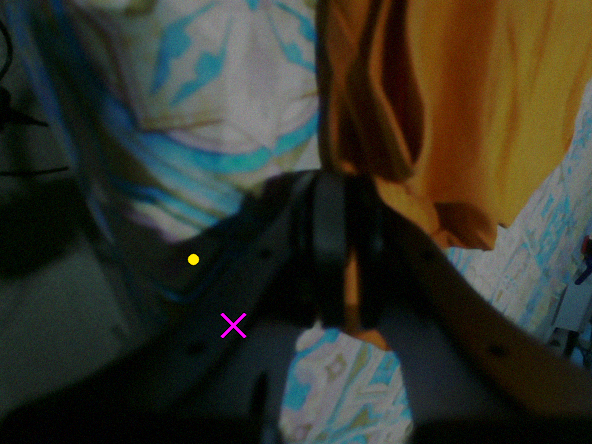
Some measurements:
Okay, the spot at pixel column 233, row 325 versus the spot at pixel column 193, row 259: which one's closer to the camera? spot at pixel column 233, row 325
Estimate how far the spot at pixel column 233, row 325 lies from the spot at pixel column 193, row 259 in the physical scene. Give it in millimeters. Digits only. 39
